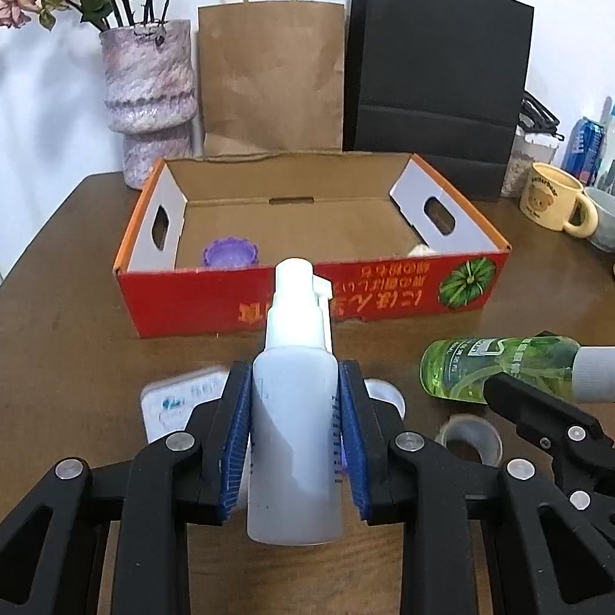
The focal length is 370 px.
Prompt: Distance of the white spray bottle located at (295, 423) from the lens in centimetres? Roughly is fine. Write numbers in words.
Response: ten centimetres

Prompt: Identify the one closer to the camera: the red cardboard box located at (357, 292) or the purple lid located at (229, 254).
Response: the red cardboard box

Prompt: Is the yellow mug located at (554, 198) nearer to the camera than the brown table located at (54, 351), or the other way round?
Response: the brown table

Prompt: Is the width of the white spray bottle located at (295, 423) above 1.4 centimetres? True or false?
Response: true

